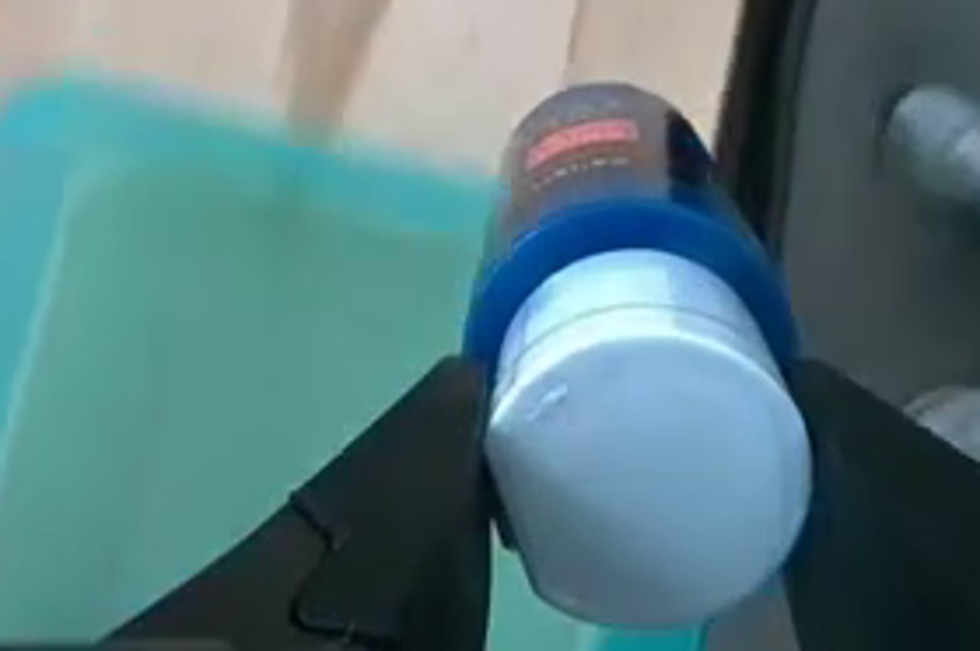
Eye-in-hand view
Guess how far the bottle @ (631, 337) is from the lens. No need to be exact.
9cm

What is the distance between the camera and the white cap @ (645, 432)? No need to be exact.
9cm

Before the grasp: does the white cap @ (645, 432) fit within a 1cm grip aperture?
No

